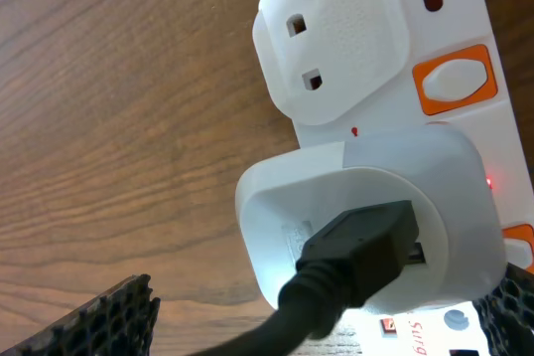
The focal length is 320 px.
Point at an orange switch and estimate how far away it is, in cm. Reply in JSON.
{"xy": [451, 68], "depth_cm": 8.9}
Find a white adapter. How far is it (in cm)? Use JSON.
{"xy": [329, 178], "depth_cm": 7.5}
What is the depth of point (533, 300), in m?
0.068
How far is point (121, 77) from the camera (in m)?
0.176
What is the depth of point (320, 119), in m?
0.105
